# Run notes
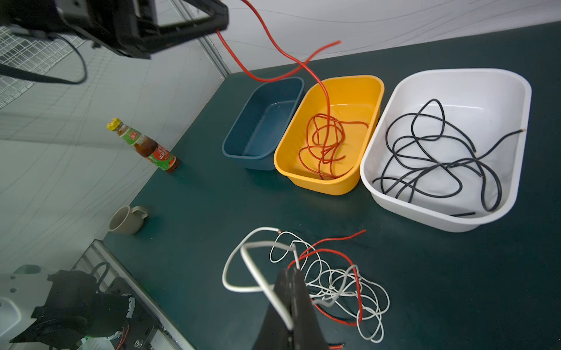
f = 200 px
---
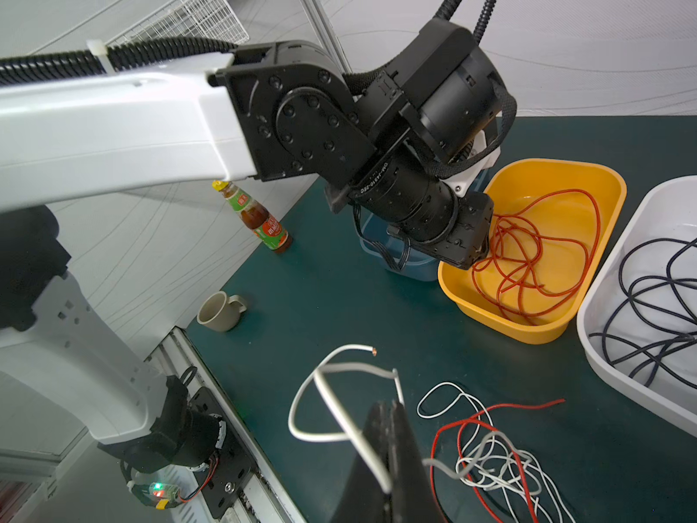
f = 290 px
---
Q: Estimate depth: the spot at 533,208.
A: ~436 millimetres
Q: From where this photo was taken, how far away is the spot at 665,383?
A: ~258 millimetres
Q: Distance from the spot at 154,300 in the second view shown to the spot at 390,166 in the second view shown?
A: ~656 millimetres
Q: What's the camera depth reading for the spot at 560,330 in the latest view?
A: ~306 millimetres
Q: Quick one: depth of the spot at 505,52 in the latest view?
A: ~526 millimetres
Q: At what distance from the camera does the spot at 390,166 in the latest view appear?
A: ~209 millimetres
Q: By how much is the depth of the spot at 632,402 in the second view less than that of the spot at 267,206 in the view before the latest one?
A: 142 millimetres
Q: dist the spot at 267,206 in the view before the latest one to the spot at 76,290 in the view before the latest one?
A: ~328 millimetres
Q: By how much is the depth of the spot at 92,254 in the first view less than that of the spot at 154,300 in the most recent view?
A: 132 millimetres
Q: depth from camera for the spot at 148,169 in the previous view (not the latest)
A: ~676 millimetres
